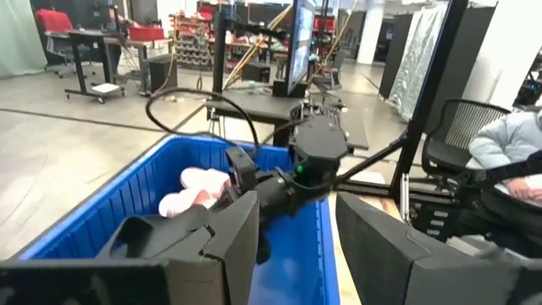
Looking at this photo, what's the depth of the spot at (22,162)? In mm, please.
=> 2030 mm.
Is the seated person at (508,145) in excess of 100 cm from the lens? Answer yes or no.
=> Yes.
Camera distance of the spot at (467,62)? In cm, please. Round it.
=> 291 cm.
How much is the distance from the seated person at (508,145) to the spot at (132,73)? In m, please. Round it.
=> 4.38 m.
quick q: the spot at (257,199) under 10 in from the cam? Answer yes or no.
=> Yes.
